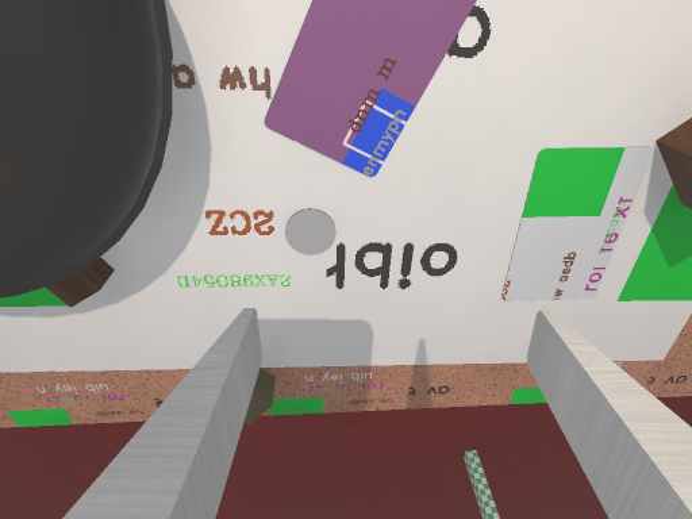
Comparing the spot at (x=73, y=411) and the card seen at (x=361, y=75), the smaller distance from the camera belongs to the card seen at (x=361, y=75).
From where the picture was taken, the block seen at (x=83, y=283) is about 19.0 cm away.
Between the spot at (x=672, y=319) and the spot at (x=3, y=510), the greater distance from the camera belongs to the spot at (x=3, y=510).
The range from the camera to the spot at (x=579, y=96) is 17.7 cm.
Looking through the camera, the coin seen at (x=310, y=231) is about 20.2 cm away.
